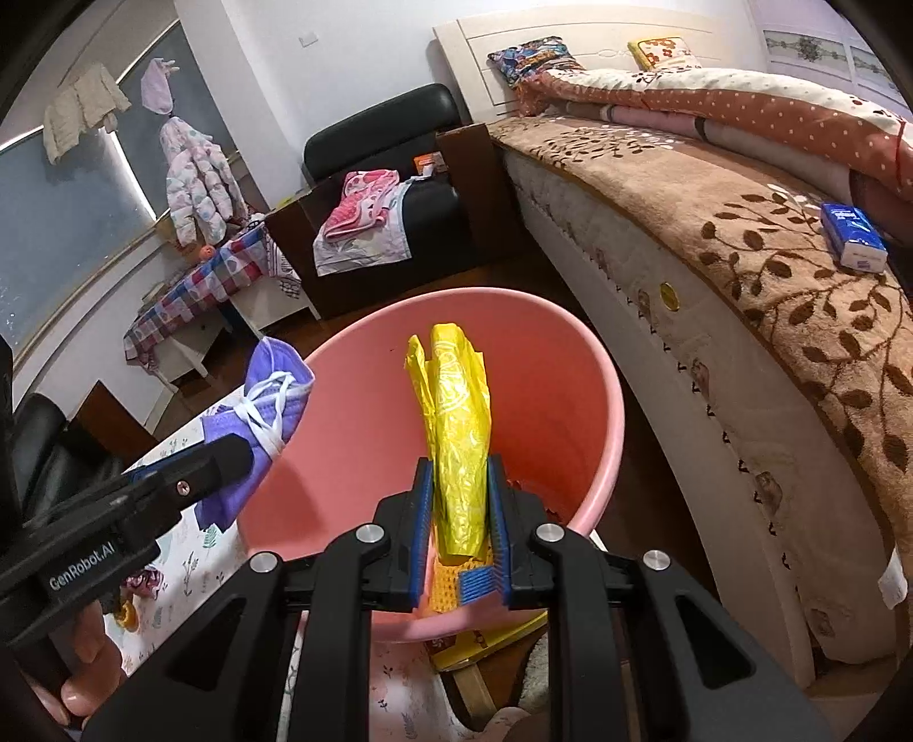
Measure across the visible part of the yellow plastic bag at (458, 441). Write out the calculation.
True span ≈ 2.2 cm
Edges: (428, 447), (489, 437)
Apparent span = √((489 - 428)² + (447 - 437)²) = 62 px
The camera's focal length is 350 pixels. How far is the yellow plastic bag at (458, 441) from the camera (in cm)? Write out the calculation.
Depth = focal length · true span / apparent span = 350 · 2.2 / 62 = 12.4 cm
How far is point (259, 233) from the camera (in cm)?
118.6
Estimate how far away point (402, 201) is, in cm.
117.2
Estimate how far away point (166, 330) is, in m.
1.392
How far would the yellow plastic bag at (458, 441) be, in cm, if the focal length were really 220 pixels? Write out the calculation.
Depth = focal length · true span / apparent span = 220 · 2.2 / 62 = 7.8 cm
